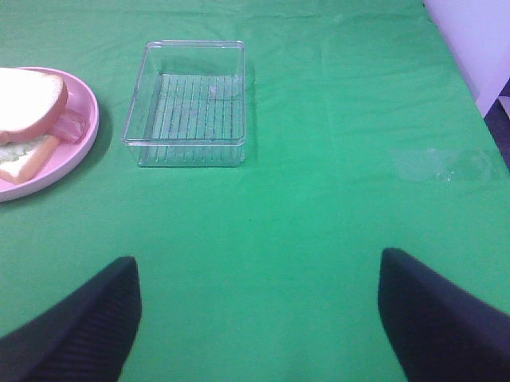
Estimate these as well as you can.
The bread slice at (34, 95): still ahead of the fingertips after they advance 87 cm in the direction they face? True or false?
False
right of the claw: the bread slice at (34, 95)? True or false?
False
